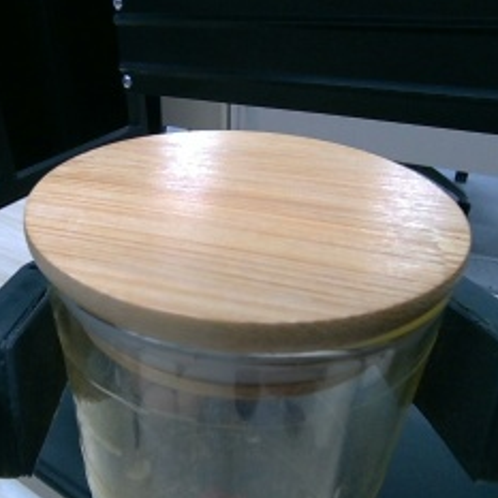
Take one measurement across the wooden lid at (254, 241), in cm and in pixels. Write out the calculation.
Physical span ≈ 6.2 cm
Edge pixels: (28, 241), (469, 241)
Apparent span = 469 − 28 = 441 px
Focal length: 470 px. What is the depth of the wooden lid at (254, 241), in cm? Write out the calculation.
Distance = focal length × physical span / apparent span = 470 × 6.2 / 441 = 6.6 cm
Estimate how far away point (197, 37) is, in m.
0.285
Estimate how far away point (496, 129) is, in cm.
22.5
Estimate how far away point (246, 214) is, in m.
0.071
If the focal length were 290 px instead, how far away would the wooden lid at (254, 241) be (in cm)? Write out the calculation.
Distance = focal length × physical span / apparent span = 290 × 6.2 / 441 = 4.1 cm
